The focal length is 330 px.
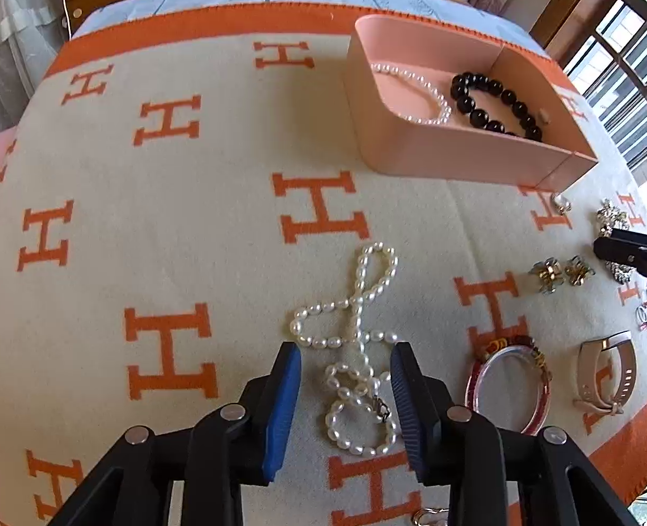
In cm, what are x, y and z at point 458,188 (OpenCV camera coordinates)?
(8.7, -4.9, 19.4)

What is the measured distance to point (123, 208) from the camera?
159 millimetres

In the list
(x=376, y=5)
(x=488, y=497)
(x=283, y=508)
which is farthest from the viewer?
(x=376, y=5)

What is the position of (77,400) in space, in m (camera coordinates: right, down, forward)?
(-0.126, 0.068, 0.119)

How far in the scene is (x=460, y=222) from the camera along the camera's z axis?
0.185 m

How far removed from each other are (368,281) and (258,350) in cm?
6.4

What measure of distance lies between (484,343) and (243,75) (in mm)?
243

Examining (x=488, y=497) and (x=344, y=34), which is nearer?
(x=488, y=497)

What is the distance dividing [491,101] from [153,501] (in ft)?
1.093

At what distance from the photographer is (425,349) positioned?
0.153 m

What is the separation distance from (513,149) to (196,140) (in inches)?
7.71

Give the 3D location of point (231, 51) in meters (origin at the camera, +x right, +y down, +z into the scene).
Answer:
(-0.078, -0.174, 0.219)

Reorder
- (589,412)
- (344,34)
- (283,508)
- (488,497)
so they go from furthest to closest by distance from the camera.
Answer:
(344,34)
(589,412)
(283,508)
(488,497)

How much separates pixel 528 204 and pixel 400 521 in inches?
8.70

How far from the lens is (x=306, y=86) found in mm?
211

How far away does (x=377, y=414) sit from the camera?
0.455 ft

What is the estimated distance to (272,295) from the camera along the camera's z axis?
0.154m

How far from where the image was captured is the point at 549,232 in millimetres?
195

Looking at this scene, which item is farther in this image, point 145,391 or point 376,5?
point 376,5

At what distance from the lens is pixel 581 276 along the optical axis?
0.178 metres

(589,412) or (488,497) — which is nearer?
(488,497)

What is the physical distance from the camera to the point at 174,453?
6.3 centimetres

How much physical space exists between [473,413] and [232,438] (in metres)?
0.063
